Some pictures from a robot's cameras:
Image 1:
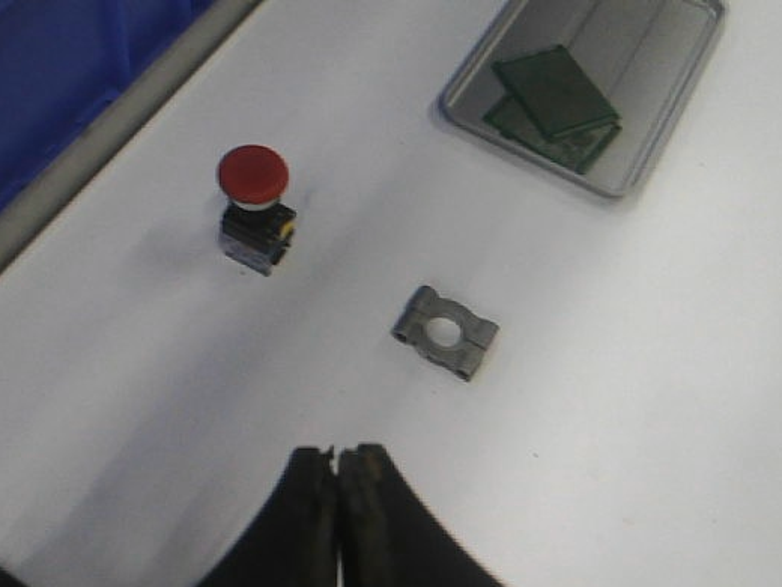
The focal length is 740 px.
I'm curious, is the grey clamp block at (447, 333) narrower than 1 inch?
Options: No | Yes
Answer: No
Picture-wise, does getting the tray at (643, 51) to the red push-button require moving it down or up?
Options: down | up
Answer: down
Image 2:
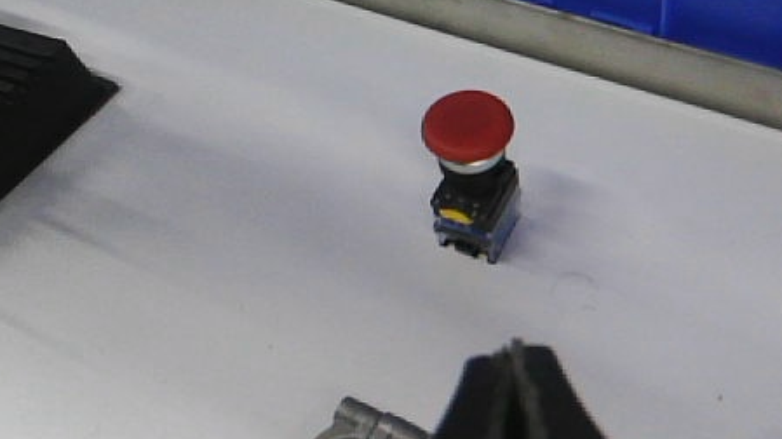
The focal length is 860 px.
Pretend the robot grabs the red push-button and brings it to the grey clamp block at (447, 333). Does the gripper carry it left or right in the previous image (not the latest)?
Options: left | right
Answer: right
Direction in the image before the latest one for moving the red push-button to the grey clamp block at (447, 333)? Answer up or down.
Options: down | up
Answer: down
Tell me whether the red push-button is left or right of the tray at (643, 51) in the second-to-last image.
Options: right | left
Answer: left
